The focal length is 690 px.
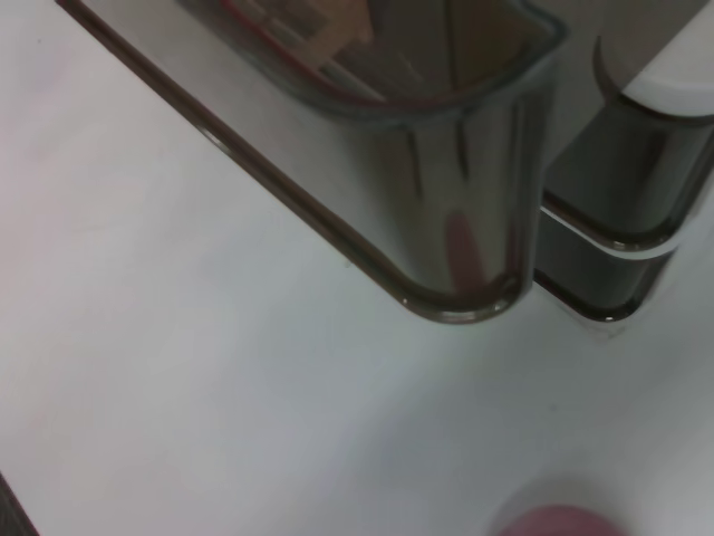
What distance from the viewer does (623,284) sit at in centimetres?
27.3

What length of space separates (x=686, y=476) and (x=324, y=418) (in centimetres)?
16.2

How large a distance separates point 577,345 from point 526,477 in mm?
65

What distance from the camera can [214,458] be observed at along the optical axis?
0.35 m

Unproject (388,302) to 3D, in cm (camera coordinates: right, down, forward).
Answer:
(2.5, 2.0, 35.2)

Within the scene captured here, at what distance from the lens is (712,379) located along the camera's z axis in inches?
12.22

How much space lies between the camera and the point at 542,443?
316 mm

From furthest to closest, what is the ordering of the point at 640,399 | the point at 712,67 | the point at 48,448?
1. the point at 48,448
2. the point at 640,399
3. the point at 712,67

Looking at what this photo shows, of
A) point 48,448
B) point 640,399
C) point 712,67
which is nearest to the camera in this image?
point 712,67

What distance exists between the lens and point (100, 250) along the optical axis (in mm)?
399

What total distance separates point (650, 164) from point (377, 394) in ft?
0.63

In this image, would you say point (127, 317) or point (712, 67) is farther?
point (127, 317)

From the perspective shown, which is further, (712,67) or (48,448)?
(48,448)

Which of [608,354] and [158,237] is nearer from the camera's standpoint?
[608,354]

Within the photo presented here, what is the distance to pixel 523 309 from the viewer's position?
1.100ft

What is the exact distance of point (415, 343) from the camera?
1.125 feet

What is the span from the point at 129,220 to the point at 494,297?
1.016 ft

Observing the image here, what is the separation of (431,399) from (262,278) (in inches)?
4.36

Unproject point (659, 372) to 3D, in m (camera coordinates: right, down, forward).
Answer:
(0.145, 0.050, 0.315)

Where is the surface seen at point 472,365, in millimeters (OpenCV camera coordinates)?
(64, 50, 333)

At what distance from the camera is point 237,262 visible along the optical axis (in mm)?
381

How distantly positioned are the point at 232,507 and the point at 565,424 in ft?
0.53

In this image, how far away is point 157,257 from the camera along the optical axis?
0.39 metres
